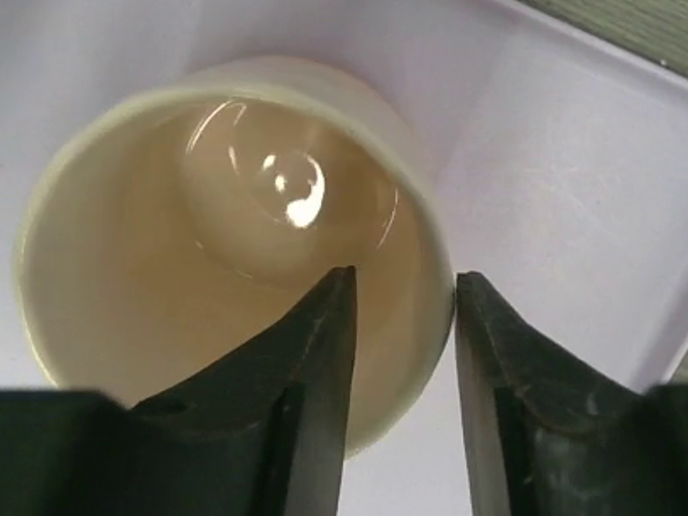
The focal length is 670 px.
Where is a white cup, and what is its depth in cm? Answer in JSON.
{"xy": [195, 210], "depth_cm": 20.6}
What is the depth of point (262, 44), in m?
0.205
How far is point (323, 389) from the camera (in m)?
0.102
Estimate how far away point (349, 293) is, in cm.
13.6
